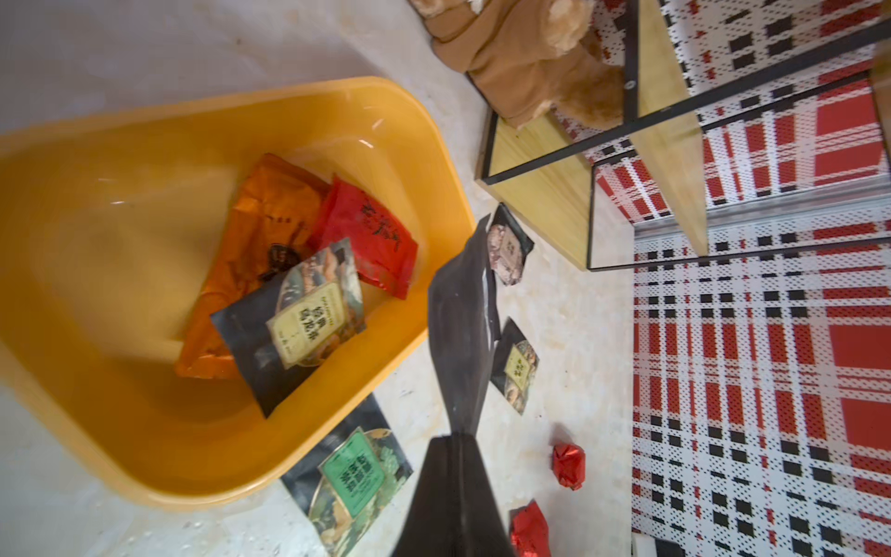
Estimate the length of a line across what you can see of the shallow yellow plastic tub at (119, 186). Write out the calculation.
Actual size ≈ 17.1 cm
Edges: (207, 99), (264, 484)
Apparent size = √((264 − 207)² + (484 − 99)²) = 389 px
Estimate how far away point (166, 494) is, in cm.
12.6
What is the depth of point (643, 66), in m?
0.270
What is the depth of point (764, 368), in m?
0.596
